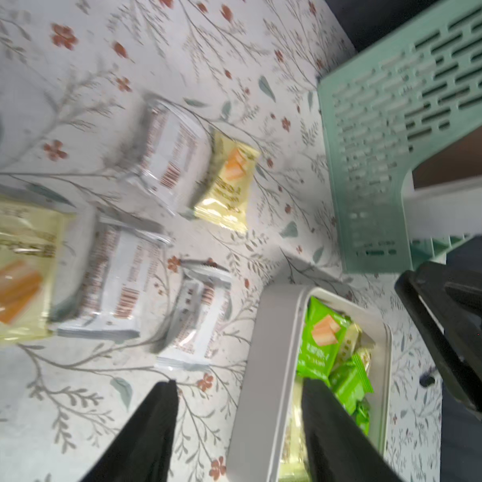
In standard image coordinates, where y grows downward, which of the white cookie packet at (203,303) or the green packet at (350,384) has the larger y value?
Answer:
The green packet.
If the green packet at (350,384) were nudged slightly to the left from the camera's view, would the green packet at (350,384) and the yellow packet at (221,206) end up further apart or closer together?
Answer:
Closer together.
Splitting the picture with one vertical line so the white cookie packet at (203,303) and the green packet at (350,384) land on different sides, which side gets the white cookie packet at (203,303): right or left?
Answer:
Left.
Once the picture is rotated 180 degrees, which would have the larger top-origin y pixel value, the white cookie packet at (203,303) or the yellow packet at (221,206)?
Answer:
The yellow packet.
